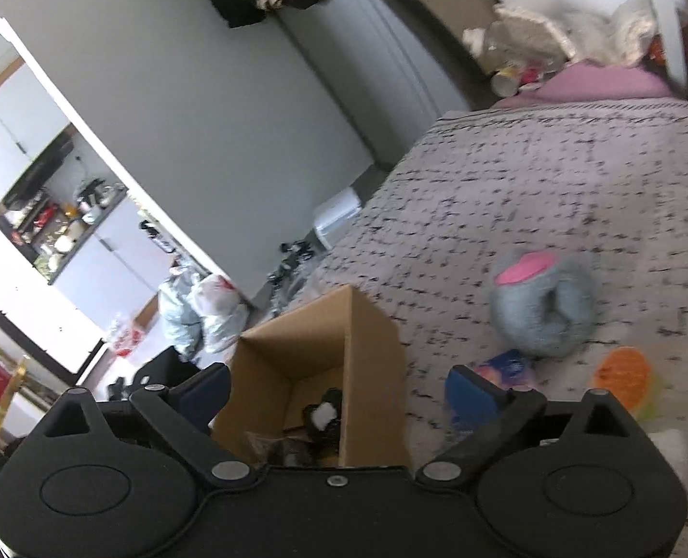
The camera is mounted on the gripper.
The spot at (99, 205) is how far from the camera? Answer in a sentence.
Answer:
The spot at (99, 205) has a depth from the camera of 200.4 cm.
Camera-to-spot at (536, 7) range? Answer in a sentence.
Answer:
Along the camera's viewing axis, the spot at (536, 7) is 66.8 cm out.
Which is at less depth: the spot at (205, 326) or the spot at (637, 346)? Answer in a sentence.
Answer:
Of the spot at (205, 326) and the spot at (637, 346), the lower depth value goes to the spot at (637, 346).
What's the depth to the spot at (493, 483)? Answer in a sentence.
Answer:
Along the camera's viewing axis, the spot at (493, 483) is 5.0 cm out.
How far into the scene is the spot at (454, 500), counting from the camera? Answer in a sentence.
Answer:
From the lens, the spot at (454, 500) is about 4.8 cm away.
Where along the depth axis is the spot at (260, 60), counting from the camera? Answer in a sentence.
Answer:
The camera sees the spot at (260, 60) at a depth of 128.6 cm.
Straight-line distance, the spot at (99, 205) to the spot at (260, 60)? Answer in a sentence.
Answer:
The distance separating the spot at (99, 205) and the spot at (260, 60) is roughly 155.4 cm.
